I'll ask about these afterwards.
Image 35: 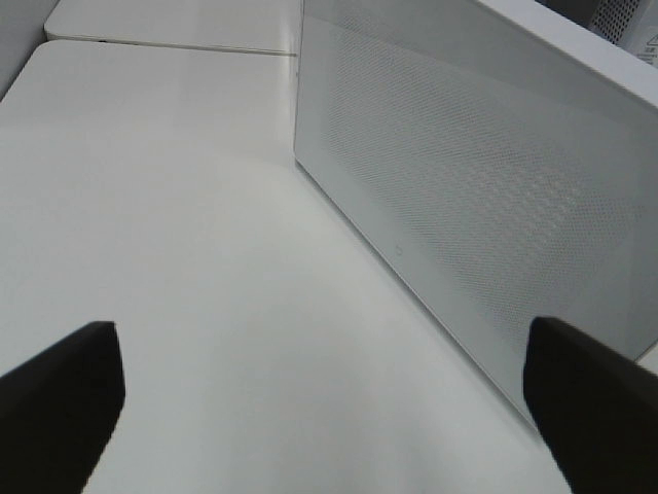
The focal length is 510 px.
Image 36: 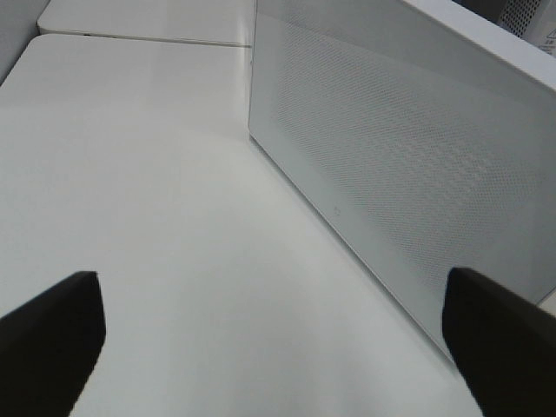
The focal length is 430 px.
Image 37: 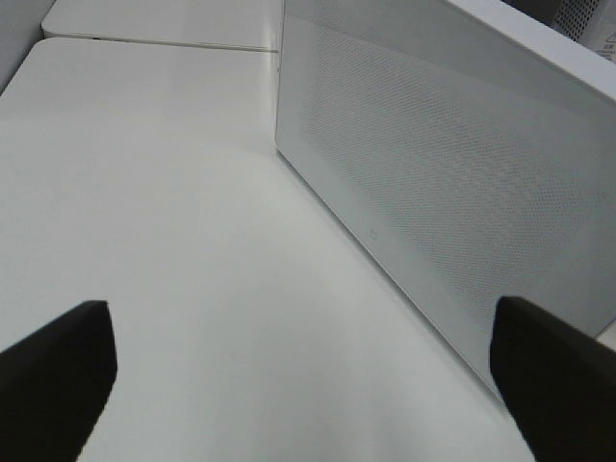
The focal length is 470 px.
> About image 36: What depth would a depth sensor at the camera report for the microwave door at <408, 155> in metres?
I'd say 0.312 metres.
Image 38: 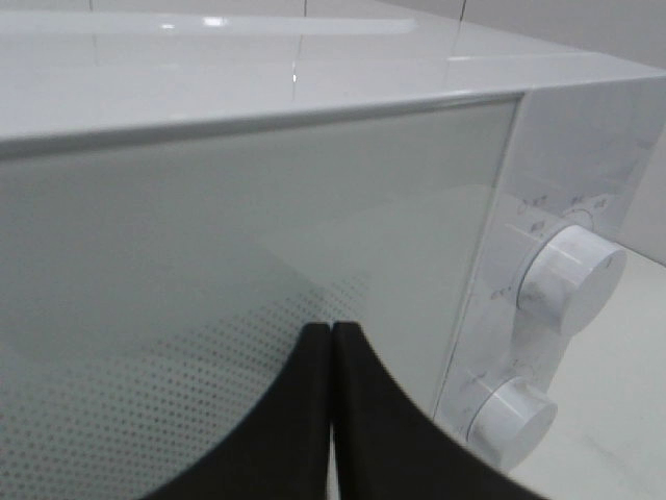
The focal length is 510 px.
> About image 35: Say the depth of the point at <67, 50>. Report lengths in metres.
The camera is 0.626 metres from the point at <67, 50>.
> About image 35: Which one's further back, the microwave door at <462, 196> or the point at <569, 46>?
the microwave door at <462, 196>
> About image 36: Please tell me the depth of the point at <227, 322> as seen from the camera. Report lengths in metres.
Somewhere near 0.362 metres.
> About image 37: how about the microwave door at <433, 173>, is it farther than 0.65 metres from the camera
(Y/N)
N
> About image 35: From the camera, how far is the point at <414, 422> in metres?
0.352 metres or so.
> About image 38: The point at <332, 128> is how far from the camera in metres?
Approximately 0.100 metres.
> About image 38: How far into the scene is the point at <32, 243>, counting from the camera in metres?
Roughly 0.076 metres from the viewpoint.
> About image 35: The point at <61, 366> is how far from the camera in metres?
0.094 metres or so.
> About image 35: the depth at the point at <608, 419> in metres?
I'd estimate 0.091 metres.
